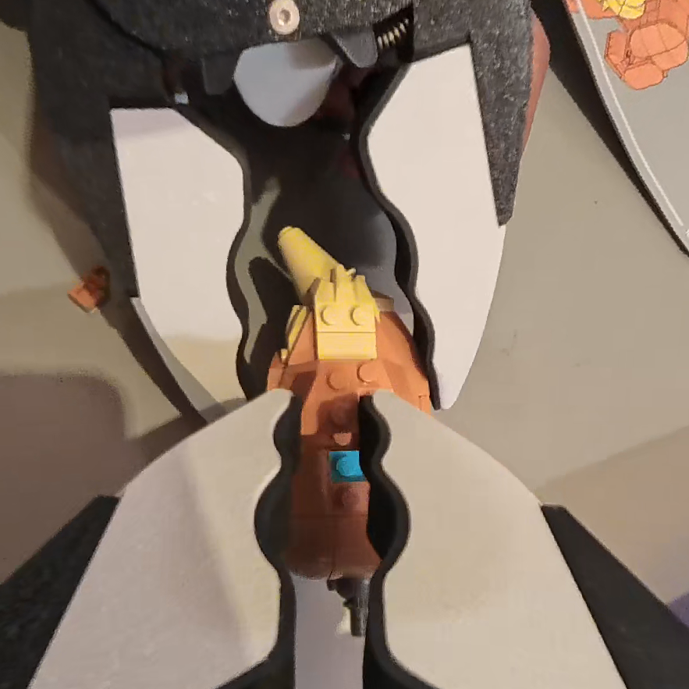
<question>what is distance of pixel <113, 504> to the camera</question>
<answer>roughly 9.1 cm</answer>
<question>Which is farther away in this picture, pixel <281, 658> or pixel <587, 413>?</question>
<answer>pixel <587, 413></answer>
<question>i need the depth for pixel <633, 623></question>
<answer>roughly 7.3 cm</answer>
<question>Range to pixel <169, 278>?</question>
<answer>roughly 15.2 cm</answer>
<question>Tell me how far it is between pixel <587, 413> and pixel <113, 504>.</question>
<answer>roughly 19.2 cm</answer>
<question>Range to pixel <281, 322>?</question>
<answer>roughly 21.7 cm</answer>
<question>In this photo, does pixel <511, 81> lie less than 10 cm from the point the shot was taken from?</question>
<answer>no</answer>
